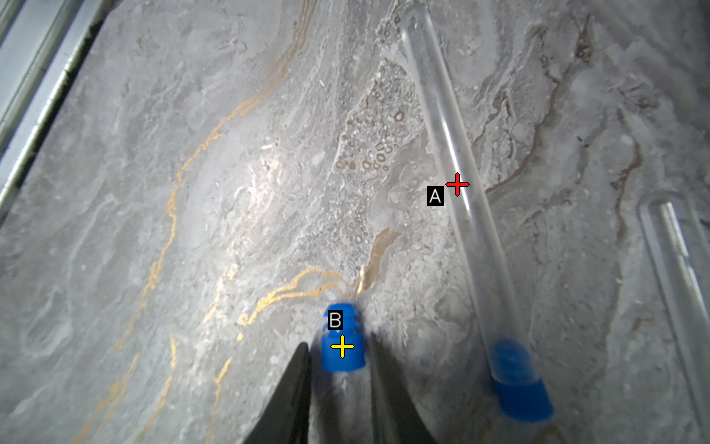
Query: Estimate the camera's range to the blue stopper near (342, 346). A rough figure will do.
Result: 9 cm
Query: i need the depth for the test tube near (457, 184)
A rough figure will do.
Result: 11 cm
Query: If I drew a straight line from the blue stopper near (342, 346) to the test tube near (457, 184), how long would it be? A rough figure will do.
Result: 8 cm
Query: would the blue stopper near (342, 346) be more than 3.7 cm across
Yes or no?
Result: No
